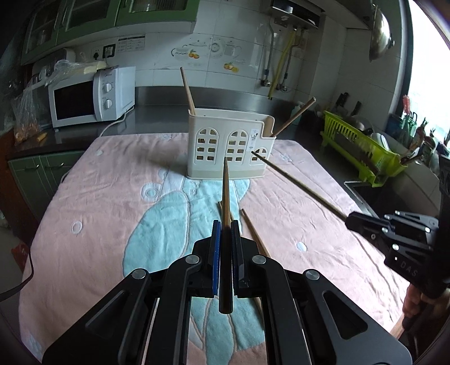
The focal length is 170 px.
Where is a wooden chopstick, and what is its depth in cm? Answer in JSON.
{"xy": [225, 196], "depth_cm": 15.4}
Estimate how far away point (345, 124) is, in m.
0.646
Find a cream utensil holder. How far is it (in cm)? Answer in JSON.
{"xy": [231, 146], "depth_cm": 35.2}
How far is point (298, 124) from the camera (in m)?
1.057
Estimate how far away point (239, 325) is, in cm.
16.2
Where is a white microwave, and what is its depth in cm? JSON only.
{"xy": [90, 97], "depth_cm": 52.4}
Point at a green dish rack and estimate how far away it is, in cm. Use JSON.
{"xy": [363, 149], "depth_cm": 56.6}
